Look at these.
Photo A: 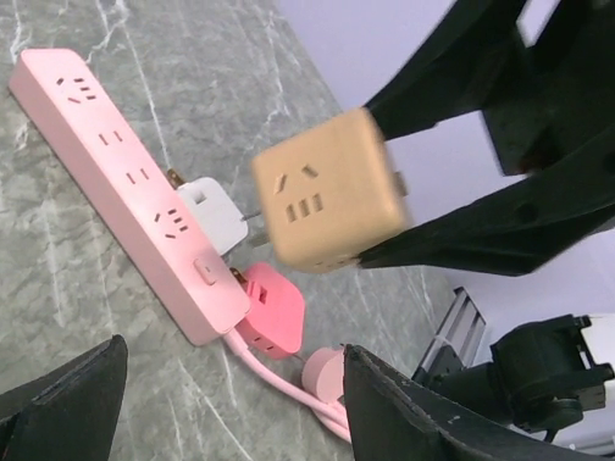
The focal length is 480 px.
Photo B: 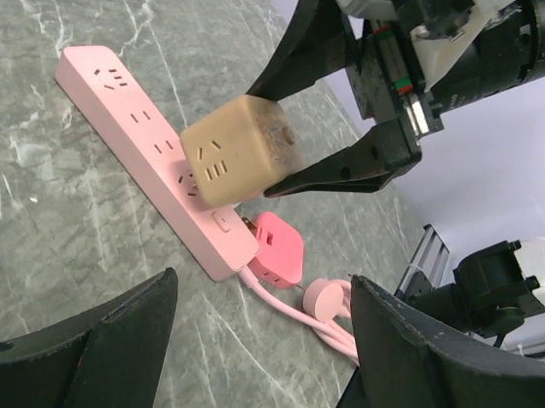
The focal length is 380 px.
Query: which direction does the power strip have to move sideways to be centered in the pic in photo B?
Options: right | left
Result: right
